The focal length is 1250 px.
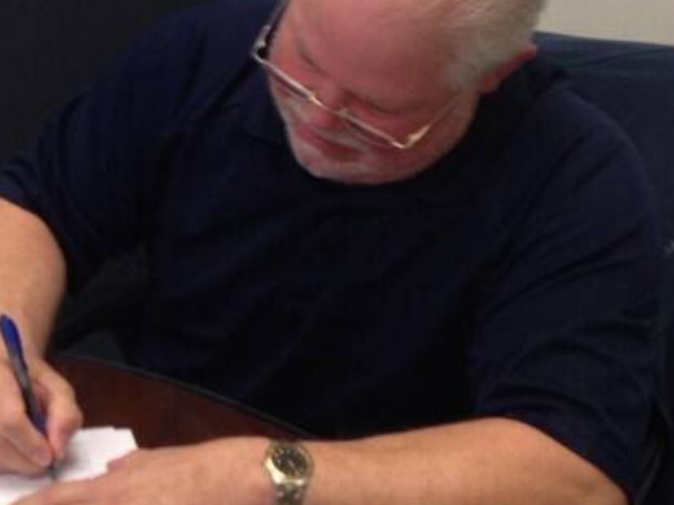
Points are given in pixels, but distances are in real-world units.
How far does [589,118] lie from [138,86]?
433 millimetres

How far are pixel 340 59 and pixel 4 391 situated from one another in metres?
0.38

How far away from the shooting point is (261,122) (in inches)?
46.3

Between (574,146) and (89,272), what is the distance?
497 millimetres

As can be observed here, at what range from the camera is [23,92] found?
7.28 feet

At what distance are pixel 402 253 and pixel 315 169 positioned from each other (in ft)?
0.35

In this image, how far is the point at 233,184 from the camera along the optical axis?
1188 mm

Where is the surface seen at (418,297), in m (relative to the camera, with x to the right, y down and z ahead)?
(0.07, 0.04, 1.14)

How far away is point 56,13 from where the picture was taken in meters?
2.11

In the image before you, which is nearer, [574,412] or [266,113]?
[574,412]

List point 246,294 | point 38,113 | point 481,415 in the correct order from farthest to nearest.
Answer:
point 38,113 > point 246,294 > point 481,415

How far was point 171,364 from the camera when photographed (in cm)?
128

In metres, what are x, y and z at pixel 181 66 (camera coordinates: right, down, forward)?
(-0.15, -0.18, 1.23)

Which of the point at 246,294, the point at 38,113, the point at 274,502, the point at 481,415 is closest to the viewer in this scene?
the point at 274,502

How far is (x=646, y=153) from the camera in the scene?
1258 mm

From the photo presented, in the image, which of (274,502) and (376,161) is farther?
(376,161)

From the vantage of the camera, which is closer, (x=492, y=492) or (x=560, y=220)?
(x=492, y=492)

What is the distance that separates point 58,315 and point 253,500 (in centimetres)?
44

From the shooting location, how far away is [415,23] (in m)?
0.98

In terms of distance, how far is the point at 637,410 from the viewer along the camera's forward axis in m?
1.02

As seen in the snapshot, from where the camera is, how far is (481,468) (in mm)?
929

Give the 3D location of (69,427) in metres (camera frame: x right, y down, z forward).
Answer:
(-0.20, 0.13, 0.91)

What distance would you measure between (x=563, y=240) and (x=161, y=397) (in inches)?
14.2
